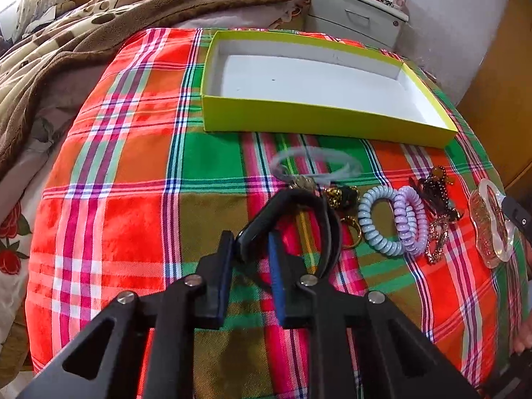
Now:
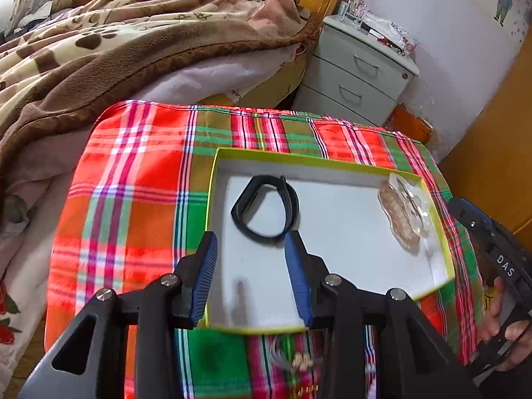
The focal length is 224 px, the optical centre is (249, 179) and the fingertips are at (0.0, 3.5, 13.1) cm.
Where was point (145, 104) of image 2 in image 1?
[162, 29]
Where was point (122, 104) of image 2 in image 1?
[142, 32]
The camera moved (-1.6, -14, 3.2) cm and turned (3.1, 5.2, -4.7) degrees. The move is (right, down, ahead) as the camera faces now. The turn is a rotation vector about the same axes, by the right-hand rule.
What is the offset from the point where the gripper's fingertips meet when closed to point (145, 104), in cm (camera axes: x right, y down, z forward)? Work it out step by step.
Same point in image 1: (162, 29)
Lens distortion: too large to triangulate
Depth by eye ≈ 24.1 cm
Right of the camera ≈ -12.7 cm
Down from the camera ≈ -9.2 cm
From the fingertips = (right, down, depth) − fingertips = (-12.7, -9.2, 24.1) − (0.0, 3.5, 13.1) = (-12.7, -12.7, 11.0) cm
Would closing now pinch that exact spot? no
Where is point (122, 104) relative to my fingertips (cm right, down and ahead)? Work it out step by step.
Same point in image 1: (142, 32)
Lens distortion: too large to triangulate
Depth by eye ≈ 23.5 cm
Right of the camera ≈ -15.9 cm
Down from the camera ≈ -9.4 cm
From the fingertips = (right, down, depth) − fingertips = (-15.9, -9.4, 23.5) − (0.0, 3.5, 13.1) = (-15.9, -12.9, 10.4) cm
Would closing now pinch that exact spot? no
